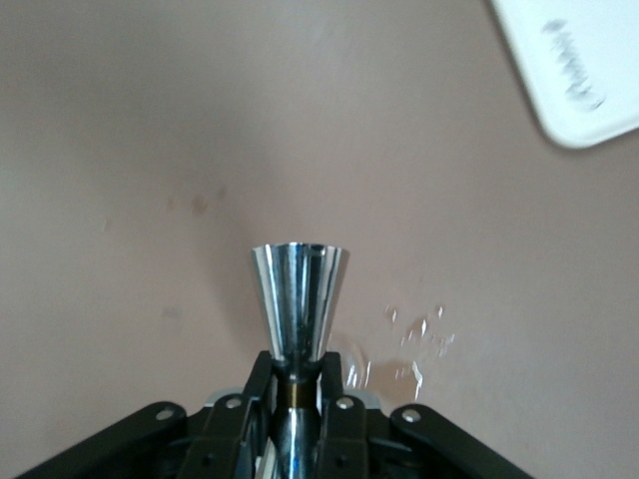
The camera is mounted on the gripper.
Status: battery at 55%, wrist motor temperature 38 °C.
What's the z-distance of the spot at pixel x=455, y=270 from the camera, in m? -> 0.36
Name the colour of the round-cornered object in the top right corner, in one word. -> White
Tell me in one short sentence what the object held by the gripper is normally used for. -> It is normally used to measure liquids when mixing drinks.
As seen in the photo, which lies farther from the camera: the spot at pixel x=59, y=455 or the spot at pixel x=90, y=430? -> spot at pixel x=90, y=430
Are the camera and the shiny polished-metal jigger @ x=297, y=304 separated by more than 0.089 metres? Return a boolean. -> true
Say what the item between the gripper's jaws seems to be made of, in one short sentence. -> It seems to be made of polished metal.
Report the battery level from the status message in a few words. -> Battery at 55%
